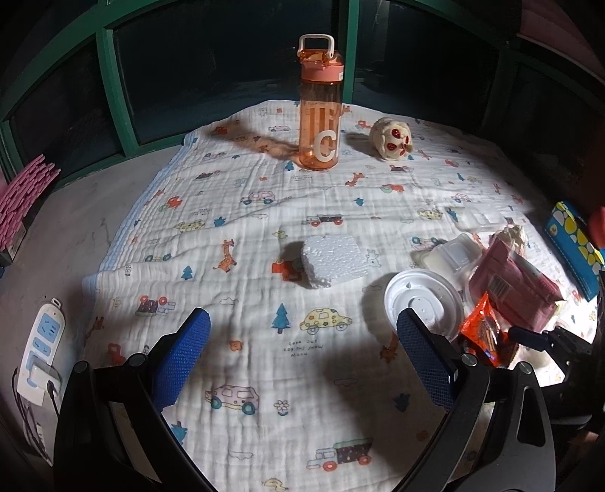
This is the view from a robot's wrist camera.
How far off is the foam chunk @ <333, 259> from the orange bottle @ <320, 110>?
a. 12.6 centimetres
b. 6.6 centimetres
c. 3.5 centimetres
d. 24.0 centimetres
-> d. 24.0 centimetres
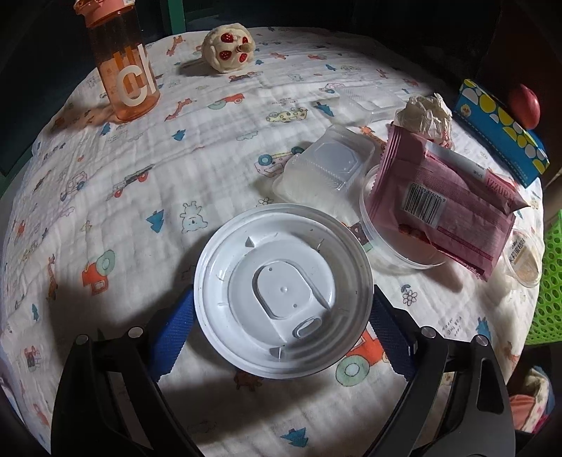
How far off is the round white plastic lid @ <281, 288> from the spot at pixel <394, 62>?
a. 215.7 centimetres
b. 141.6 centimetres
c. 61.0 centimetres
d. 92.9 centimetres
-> c. 61.0 centimetres
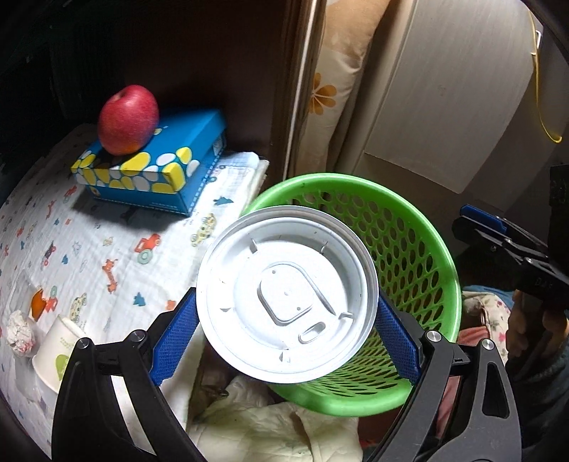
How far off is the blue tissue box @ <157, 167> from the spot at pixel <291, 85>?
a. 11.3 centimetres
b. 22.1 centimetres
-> b. 22.1 centimetres
